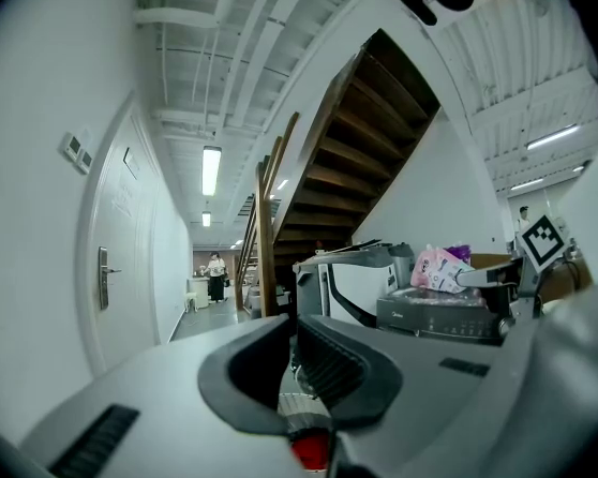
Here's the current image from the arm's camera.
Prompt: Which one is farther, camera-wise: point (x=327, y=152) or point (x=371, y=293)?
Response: Point (x=327, y=152), I'd say.

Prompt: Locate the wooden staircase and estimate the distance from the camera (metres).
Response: (x=354, y=162), 1.4 m

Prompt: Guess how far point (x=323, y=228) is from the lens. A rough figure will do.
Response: The depth is 2.2 m.

